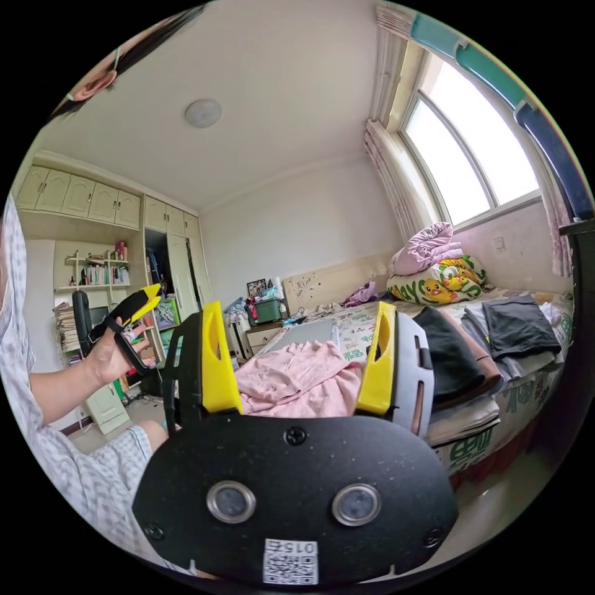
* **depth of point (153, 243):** 7.1 ft
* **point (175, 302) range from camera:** 7.7 ft
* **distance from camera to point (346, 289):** 8.3 ft
